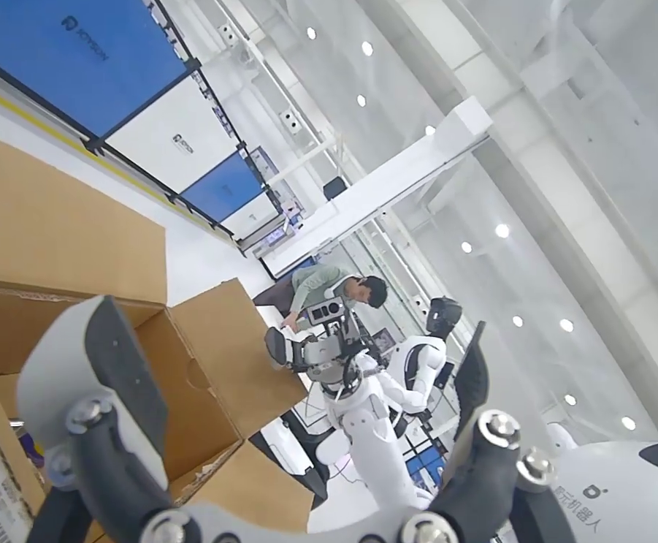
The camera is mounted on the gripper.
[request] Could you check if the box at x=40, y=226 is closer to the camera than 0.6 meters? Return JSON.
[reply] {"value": true}
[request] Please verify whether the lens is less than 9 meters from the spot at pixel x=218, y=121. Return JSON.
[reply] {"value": true}
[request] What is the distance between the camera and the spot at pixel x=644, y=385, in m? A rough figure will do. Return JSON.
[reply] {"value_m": 5.2}
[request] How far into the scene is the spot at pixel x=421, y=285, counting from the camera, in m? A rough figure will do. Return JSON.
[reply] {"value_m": 7.4}
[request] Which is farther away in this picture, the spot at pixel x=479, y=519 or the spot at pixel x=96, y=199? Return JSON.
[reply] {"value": "spot at pixel x=96, y=199"}
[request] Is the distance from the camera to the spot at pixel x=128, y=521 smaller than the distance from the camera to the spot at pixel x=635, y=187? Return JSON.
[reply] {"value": true}
